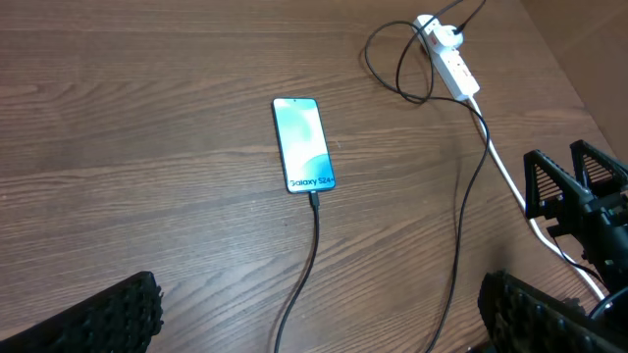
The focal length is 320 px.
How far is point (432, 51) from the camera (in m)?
0.672
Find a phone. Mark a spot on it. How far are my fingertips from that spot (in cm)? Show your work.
Where the fingertips would meet: pixel (311, 290), depth ≈ 9.5 cm
Phone: pixel (308, 171), depth ≈ 47.6 cm
Forward = object depth - fingertip depth = 47.6 - 9.5 = 38.1 cm
Right of the fingertips ≈ -0.8 cm
Down from the fingertips ≈ -4.3 cm
Straight-line distance = sqrt(forward^2 + right^2 + down^2) = sqrt(38.1^2 + (-0.8)^2 + (-4.3)^2) = 38.4 cm
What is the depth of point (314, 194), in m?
0.466
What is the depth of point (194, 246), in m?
0.393
